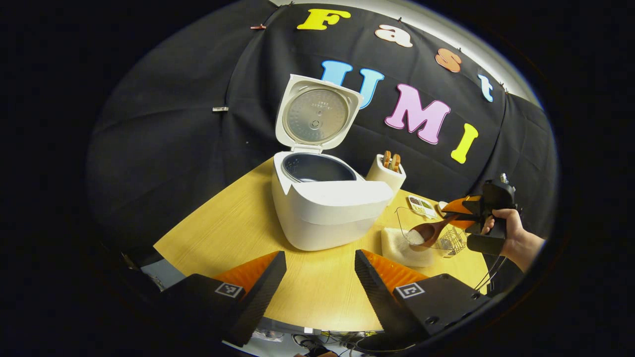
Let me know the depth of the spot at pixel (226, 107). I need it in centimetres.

approximately 71.0 centimetres

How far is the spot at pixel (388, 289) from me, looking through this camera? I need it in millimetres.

approximately 74 millimetres

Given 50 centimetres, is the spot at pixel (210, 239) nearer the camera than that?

yes

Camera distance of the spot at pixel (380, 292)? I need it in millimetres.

approximately 76 millimetres

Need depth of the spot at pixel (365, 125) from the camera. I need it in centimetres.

approximately 74.2 centimetres

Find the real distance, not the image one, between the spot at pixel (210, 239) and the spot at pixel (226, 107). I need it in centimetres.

approximately 82.1 centimetres

